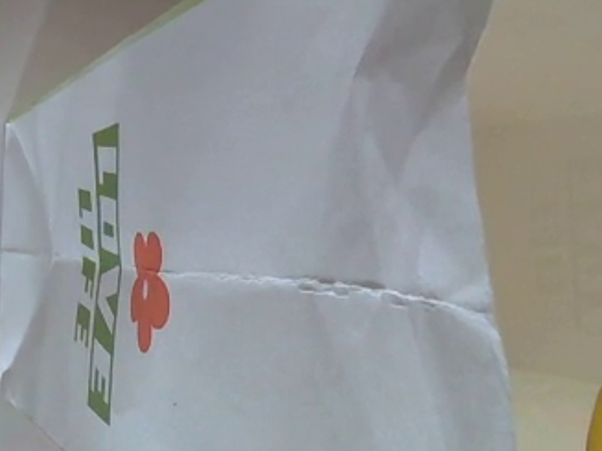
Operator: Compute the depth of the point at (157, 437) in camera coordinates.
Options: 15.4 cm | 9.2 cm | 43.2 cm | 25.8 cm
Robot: 15.4 cm
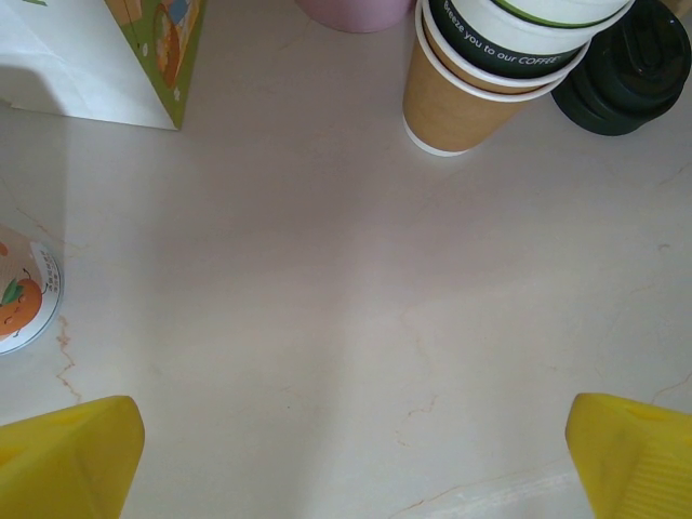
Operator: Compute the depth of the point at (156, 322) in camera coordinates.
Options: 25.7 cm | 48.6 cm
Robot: 25.7 cm
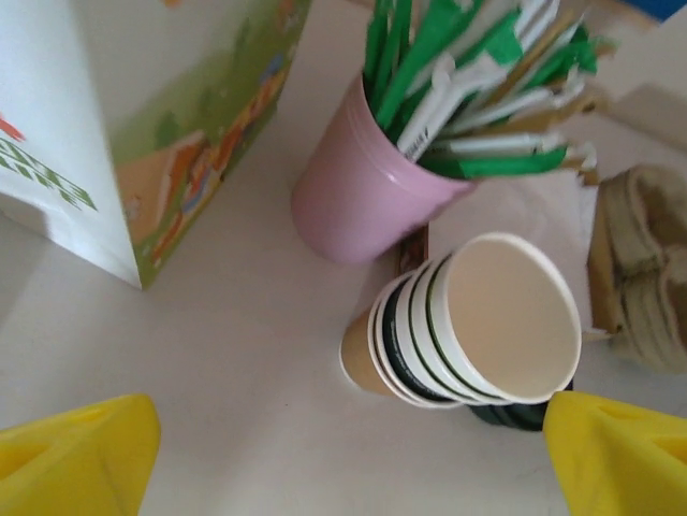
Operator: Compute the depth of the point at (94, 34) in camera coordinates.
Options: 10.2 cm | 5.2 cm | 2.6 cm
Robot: 10.2 cm
